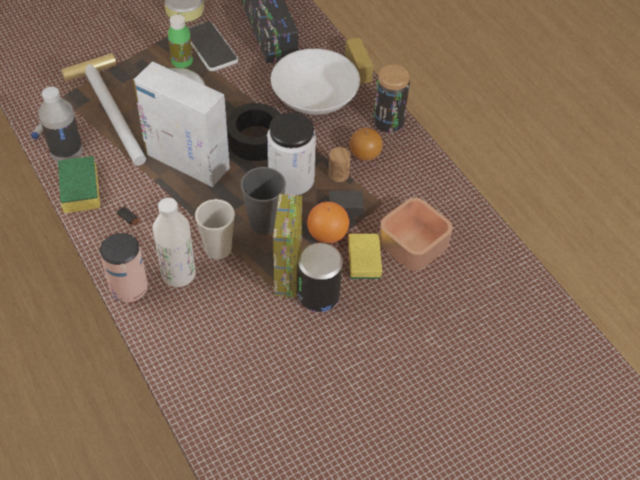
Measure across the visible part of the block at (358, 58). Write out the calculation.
Real size ≈ 10.2 cm
Edge pixels: (349, 39), (369, 81)
Size in pixels = √((369 - 349)² + (81 - 39)²) = 47 px
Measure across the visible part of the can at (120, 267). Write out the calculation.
Real size ≈ 6.2 cm
Edge pixels: (105, 271), (142, 263)
Size in pixels = √((142 - 105)² + (271 - 263)²) = 38 px
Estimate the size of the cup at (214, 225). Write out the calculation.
Real size ≈ 10.6 cm
Edge pixels: (214, 200), (214, 258)
Size in pixels = 258 - 200 = 58 px
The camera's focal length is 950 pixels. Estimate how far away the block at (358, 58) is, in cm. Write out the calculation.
Distance = focal length · real size / size in pixels = 950 · 10.2 / 47 = 206.2 cm
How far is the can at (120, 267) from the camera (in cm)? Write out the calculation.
Distance = focal length · real size / size in pixels = 950 · 6.2 / 38 = 155.0 cm
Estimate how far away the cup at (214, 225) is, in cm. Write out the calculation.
Distance = focal length · real size / size in pixels = 950 · 10.6 / 58 = 173.6 cm
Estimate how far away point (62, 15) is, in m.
2.116
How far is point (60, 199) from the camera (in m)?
1.755
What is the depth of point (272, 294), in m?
1.684
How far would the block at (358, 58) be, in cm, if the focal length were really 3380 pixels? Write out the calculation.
Distance = focal length · real size / size in pixels = 3380 · 10.2 / 47 = 733.5 cm
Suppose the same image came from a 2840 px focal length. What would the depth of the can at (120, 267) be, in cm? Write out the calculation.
Distance = focal length · real size / size in pixels = 2840 · 6.2 / 38 = 463.4 cm
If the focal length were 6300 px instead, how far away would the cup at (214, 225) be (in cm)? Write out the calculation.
Distance = focal length · real size / size in pixels = 6300 · 10.6 / 58 = 1151.4 cm
